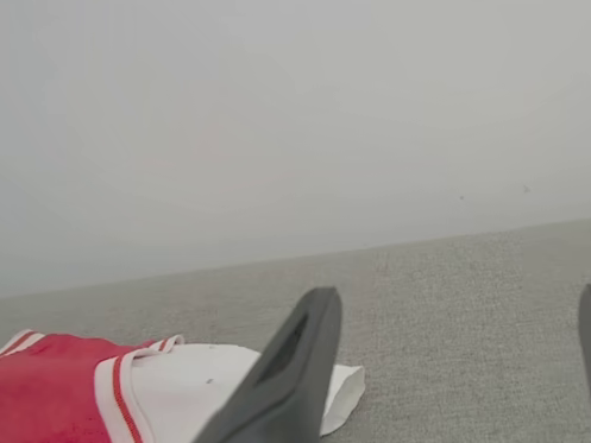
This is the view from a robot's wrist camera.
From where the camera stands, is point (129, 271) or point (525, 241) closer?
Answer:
point (525, 241)
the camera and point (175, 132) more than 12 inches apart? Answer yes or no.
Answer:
yes
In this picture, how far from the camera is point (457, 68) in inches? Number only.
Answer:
20.0
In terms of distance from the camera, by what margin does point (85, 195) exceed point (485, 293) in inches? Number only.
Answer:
10.8
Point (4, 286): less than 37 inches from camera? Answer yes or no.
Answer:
yes
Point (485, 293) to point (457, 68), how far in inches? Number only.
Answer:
9.7
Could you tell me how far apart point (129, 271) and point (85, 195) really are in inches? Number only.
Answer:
3.4
